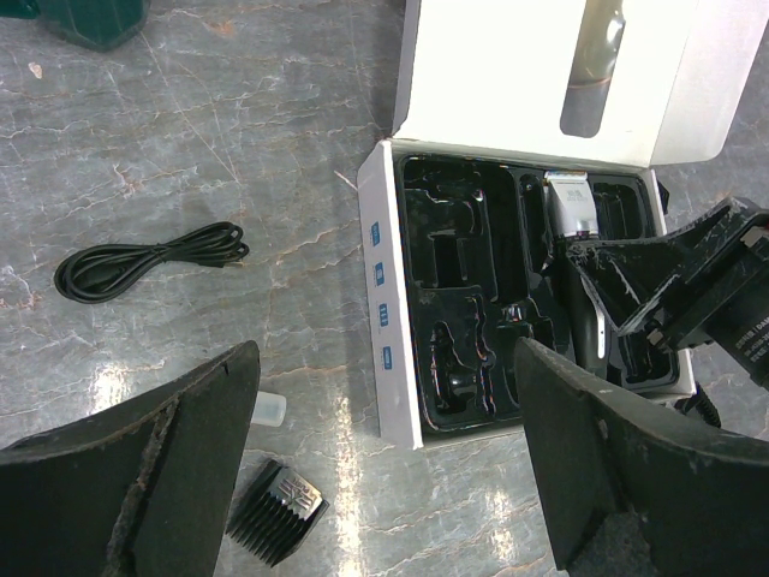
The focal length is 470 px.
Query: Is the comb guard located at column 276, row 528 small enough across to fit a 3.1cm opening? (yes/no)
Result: no
